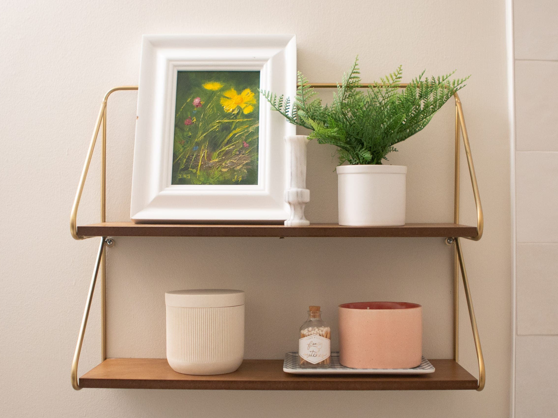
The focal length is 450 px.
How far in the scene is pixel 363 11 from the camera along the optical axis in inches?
33.9

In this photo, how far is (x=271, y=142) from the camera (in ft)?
2.62

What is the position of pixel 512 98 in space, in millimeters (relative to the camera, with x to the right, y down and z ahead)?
(428, -203, 828)

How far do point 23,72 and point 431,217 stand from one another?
2.72ft

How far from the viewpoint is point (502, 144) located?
2.76ft

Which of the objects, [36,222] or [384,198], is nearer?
[384,198]

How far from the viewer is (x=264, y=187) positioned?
796mm

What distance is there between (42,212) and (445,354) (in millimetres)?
804

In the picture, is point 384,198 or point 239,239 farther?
point 239,239

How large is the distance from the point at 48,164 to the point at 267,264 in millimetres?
460

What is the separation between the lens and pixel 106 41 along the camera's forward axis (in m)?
0.88

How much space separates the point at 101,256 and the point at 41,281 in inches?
5.4

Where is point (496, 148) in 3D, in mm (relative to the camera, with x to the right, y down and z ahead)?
(406, -114, 843)

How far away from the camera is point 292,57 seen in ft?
2.67

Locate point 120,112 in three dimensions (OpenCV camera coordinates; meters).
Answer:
(-0.30, -0.18, 0.87)

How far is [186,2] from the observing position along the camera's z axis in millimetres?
873

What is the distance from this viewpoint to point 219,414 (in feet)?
2.78

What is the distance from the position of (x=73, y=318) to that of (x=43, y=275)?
10cm

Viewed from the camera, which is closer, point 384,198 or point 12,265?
point 384,198

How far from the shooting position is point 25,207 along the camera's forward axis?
2.86 feet
